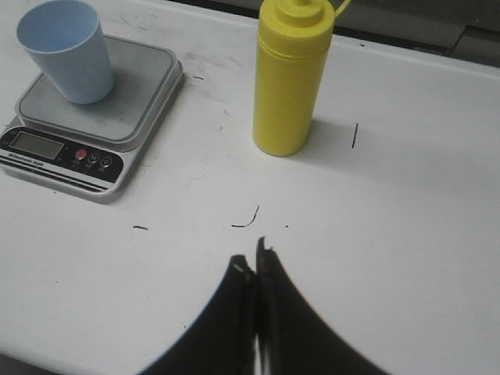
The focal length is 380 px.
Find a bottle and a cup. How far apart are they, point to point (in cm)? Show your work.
Bottle: pixel (289, 80), depth: about 33.3 cm
Cup: pixel (66, 51), depth: about 34.4 cm
Offset in the image plane: about 19.8 cm
Depth offset = 34.4 - 33.3 = 1.1 cm
Distance = sqrt(offset in the image plane^2 + depth offset^2) = sqrt(19.8^2 + 1.1^2) = 19.8 cm
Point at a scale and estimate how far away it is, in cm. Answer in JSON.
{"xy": [118, 126], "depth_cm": 41.0}
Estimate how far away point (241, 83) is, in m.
0.49
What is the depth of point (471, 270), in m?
0.38
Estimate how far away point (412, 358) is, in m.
0.34
